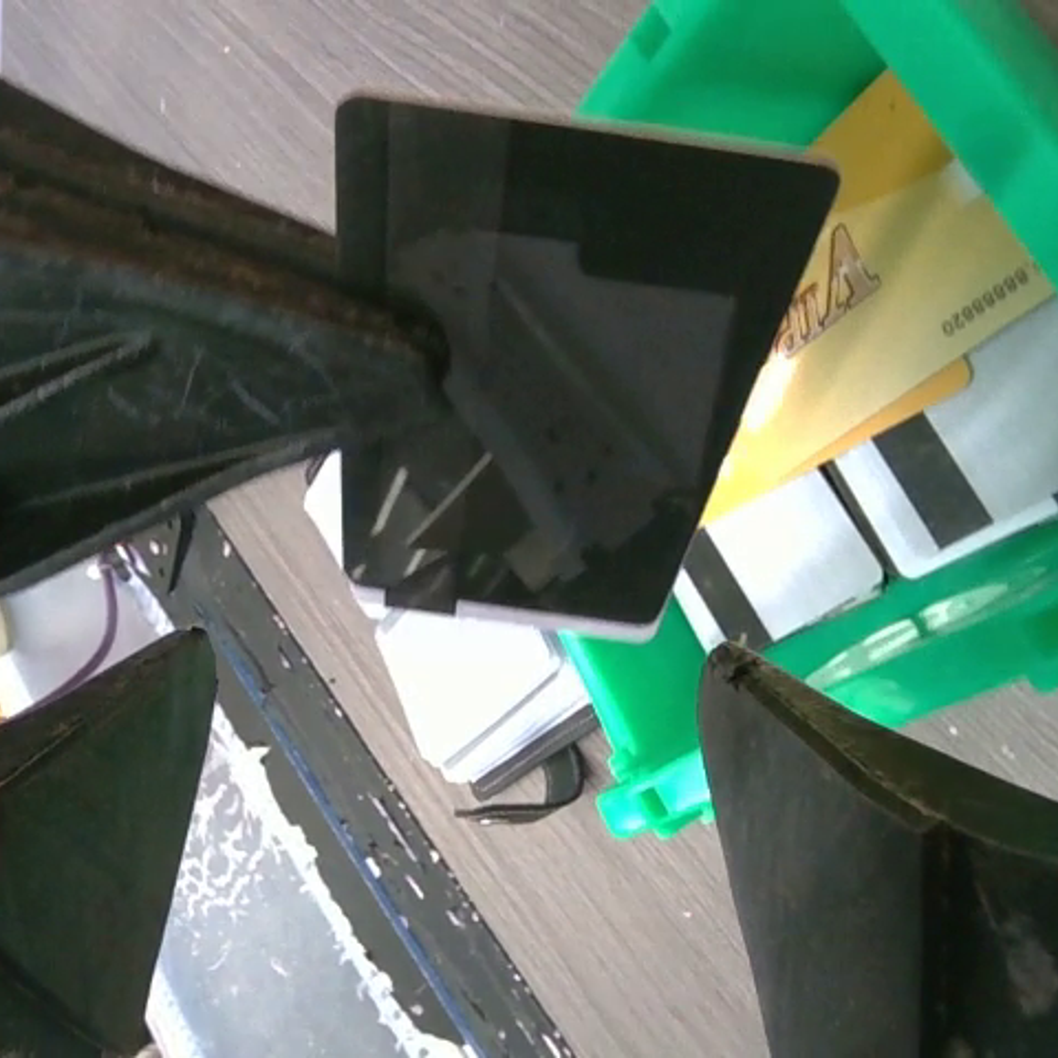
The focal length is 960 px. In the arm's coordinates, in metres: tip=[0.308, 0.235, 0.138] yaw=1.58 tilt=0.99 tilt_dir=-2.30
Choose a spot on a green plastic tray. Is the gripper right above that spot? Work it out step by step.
Green plastic tray: pixel (739, 67)
Spot straight below the gripper: (546, 623)
Gap right in the picture ≈ 0.003 m
Gap up in the picture ≈ 0.092 m
Picture right, in the arm's axes = (cos(yaw), sin(yaw)) = (cos(1.58), sin(1.58)) = (-0.009, 1.000)
Picture up, in the arm's axes = (-sin(yaw), cos(yaw)) = (-1.000, -0.009)
Move = gap right × picture right + gap up × picture up = 0.003 × (-0.009, 1.000) + 0.092 × (-1.000, -0.009) = (-0.092, 0.002) m
Goal = tip + move = (0.308, 0.235) + (-0.092, 0.002) = (0.216, 0.237) m
Length of the move = √((-0.092)² + 0.002²) = 0.092 m
Lined up (within 0.02 m)? 0.092 ≥ 0.02, so no
